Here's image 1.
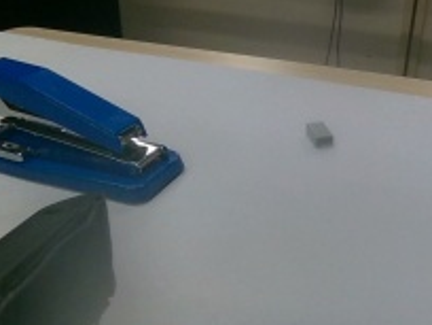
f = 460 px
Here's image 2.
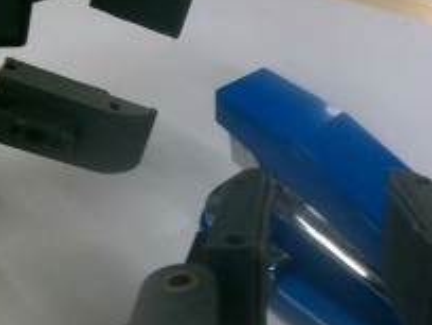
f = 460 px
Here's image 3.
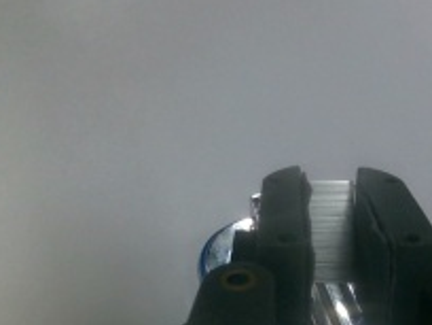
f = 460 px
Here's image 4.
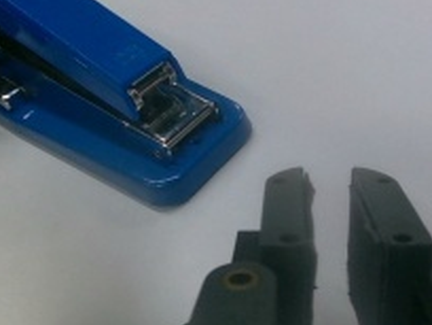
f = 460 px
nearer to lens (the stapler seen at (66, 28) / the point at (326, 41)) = The stapler seen at (66, 28)
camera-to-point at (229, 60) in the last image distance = 21.2 cm
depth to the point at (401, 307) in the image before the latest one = 7.0 cm
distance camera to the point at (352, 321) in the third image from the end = 13.2 cm
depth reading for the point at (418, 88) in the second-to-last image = 21.3 cm
